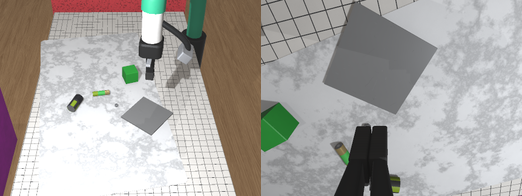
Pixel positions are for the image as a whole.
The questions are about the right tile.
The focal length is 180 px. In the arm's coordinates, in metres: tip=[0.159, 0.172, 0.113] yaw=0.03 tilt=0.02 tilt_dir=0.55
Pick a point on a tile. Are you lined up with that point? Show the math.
Tile: at (378, 60)
Going straight down, the gripper lands at: (378, 67)
Error right in the image ≈ -0.001 m
Error up in the image ≈ 0.009 m
Image right, in the arm's axes = (cos(yaw), sin(yaw)) = (cos(0.03), sin(0.03)) = (1.000, 0.030)
Image up, in the arm's axes = (-sin(yaw), cos(yaw)) = (-0.030, 1.000)
Move = error right * image right + error up * image up = -0.001 * (1.000, 0.030) + 0.009 * (-0.030, 1.000) = (-0.001, 0.009) m
Goal = tip + move = (0.159, 0.172) + (-0.001, 0.009) = (0.158, 0.181) m
Distance to move = sqrt((-0.001)^2 + 0.009^2) = 0.009 m
Lined up (within 0.02 m)? 0.009 < 0.02, so yes
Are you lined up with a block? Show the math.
Block: at (270, 127)
Going straight down, the gripper lands at: (378, 67)
Error right in the image ≈ -0.132 m
Error up in the image ≈ -0.061 m
Image right, in the arm's axes = (cos(yaw), sin(yaw)) = (cos(0.03), sin(0.03)) = (1.000, 0.030)
Image up, in the arm's axes = (-sin(yaw), cos(yaw)) = (-0.030, 1.000)
Move = error right * image right + error up * image up = -0.132 * (1.000, 0.030) + (-0.061) * (-0.030, 1.000) = (-0.130, -0.065) m
Goal = tip + move = (0.159, 0.172) + (-0.130, -0.065) = (0.029, 0.107) m
Distance to move = sqrt((-0.130)^2 + (-0.065)^2) = 0.145 m
Lined up (within 0.02 m)? 0.145 >= 0.02, so no
